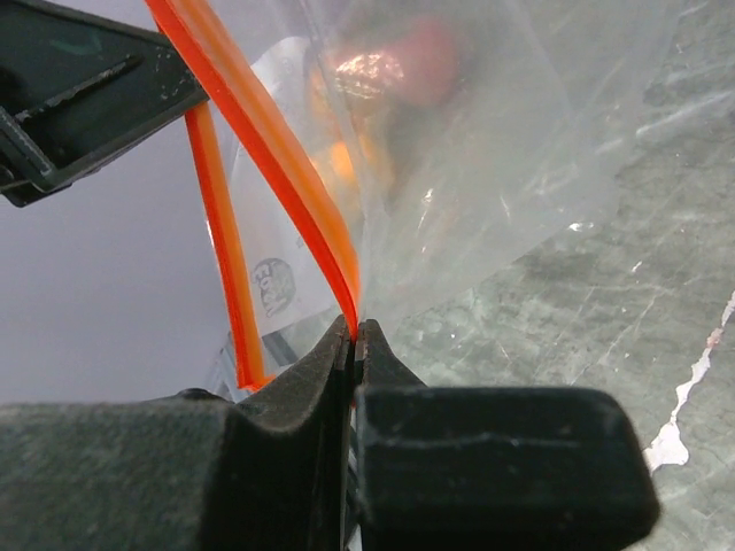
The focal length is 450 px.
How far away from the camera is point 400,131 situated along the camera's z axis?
0.447m

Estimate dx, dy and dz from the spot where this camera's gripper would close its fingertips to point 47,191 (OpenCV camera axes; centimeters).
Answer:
(-11.8, -4.7, 1.5)

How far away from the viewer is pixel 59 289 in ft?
1.766

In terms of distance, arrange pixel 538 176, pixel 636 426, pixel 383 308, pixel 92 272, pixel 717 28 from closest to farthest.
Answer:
pixel 636 426 → pixel 717 28 → pixel 538 176 → pixel 383 308 → pixel 92 272

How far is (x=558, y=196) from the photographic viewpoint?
302 mm

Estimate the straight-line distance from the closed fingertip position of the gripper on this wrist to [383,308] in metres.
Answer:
0.256

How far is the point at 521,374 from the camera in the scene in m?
0.282

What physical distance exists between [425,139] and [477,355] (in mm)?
218

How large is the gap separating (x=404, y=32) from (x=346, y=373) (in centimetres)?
44.6

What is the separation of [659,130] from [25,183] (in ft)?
1.025

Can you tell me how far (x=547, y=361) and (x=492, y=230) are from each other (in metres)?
0.110

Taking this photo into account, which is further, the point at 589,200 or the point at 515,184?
the point at 515,184

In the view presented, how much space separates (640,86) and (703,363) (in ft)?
0.571

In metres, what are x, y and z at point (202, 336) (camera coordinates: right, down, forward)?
(-0.251, 0.094, 0.652)

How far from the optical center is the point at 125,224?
21.79 inches

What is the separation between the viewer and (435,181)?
0.405m

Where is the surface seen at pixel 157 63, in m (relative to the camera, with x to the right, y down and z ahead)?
(-0.084, -0.081, 0.173)

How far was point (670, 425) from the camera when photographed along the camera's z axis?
0.213 meters

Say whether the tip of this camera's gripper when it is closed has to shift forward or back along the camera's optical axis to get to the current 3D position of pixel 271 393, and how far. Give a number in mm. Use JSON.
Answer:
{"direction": "back", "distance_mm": 67}

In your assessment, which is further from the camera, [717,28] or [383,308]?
[383,308]

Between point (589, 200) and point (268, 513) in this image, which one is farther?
point (589, 200)

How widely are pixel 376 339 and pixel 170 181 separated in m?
0.531

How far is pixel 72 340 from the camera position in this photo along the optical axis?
56.5 cm

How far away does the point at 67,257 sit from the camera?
0.533m

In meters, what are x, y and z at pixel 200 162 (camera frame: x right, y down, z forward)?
(-0.072, -0.045, 0.185)

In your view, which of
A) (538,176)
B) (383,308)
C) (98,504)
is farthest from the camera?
(383,308)

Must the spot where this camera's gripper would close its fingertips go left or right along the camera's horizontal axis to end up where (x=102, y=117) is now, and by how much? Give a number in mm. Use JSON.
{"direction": "left", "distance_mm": 101}
